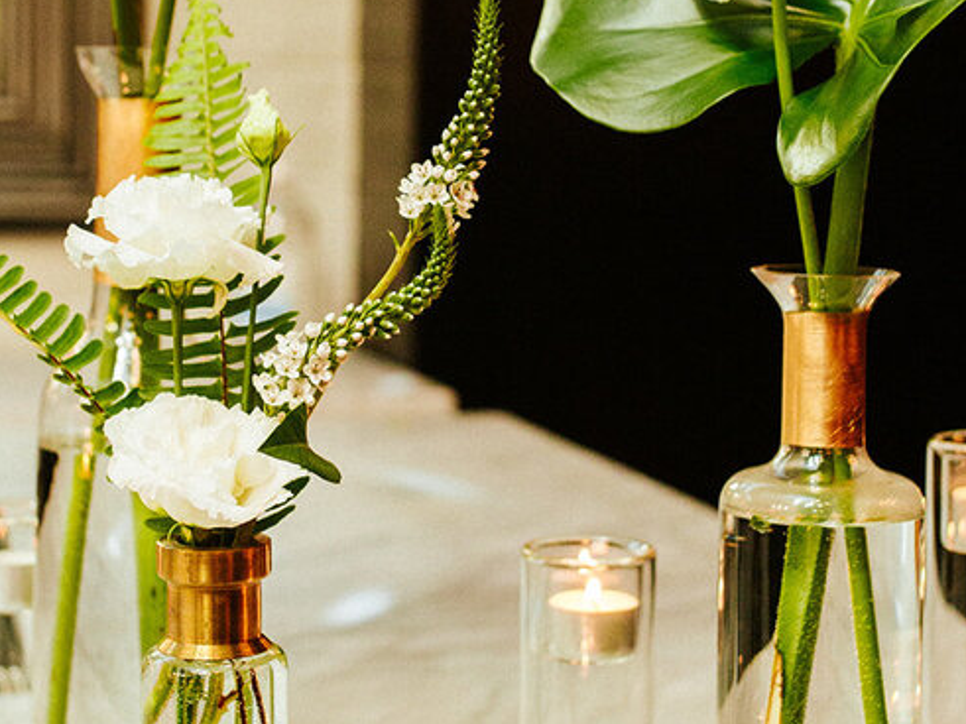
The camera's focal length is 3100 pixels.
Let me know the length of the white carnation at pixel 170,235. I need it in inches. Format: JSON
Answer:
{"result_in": 2.8}
